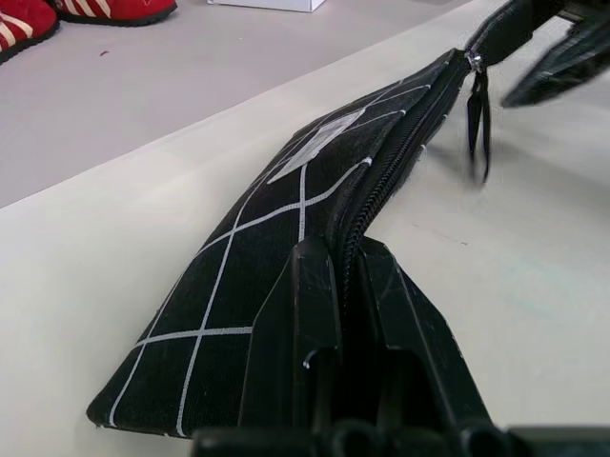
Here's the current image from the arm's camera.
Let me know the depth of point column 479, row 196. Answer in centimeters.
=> About 23.0 cm
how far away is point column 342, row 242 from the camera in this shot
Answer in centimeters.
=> About 8.1 cm
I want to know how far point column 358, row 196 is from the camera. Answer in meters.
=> About 0.091 m
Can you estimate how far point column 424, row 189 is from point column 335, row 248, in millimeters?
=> About 171 mm
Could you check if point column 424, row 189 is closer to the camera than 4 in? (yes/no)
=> No
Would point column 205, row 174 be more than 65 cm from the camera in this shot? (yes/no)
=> No
